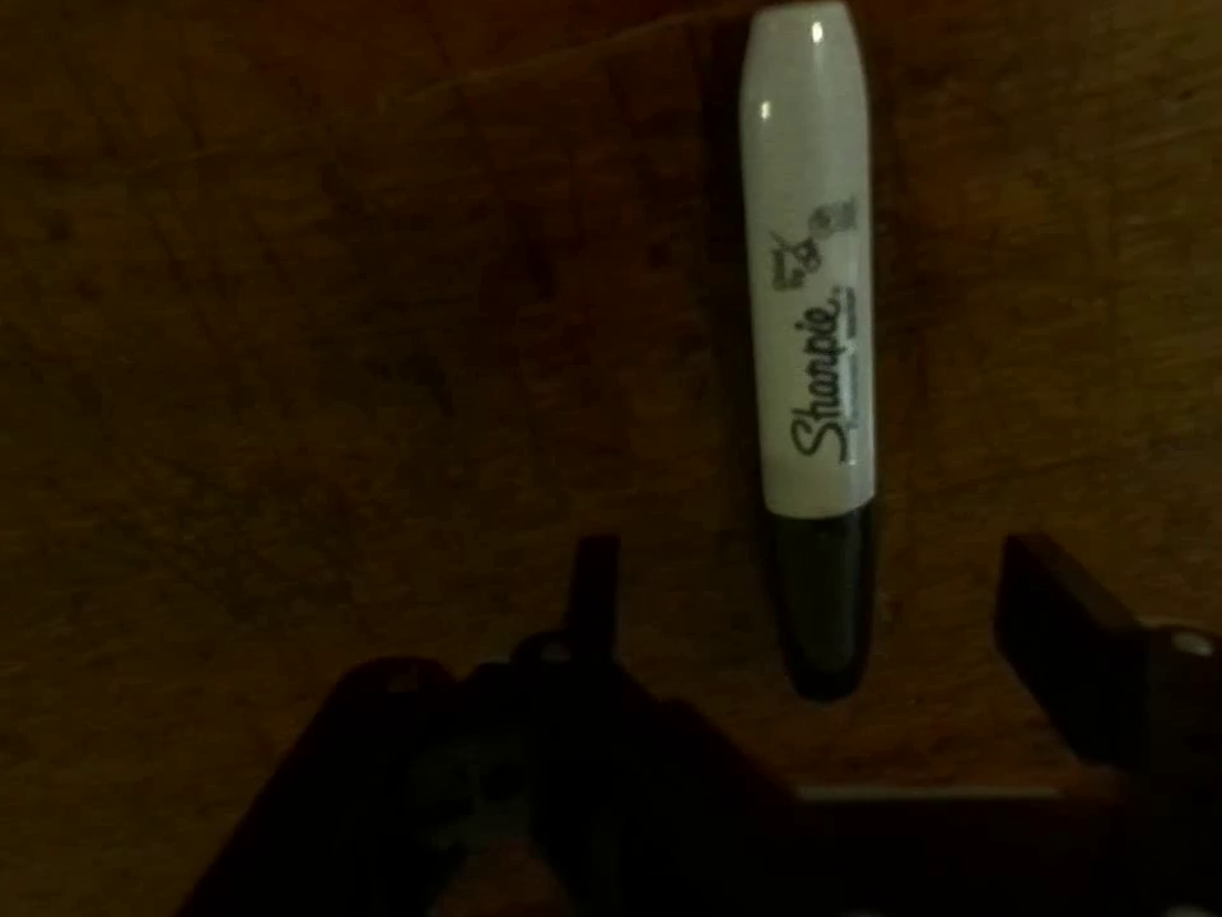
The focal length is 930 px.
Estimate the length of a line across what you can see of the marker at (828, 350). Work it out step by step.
Actual size ≈ 2.0 cm
Opposite edges: (754, 354), (871, 349)
Size in the image = √((871 − 754)² + (354 − 349)²) = 117 px
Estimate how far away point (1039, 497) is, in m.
0.193
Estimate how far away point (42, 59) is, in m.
0.145
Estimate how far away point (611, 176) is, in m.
0.157
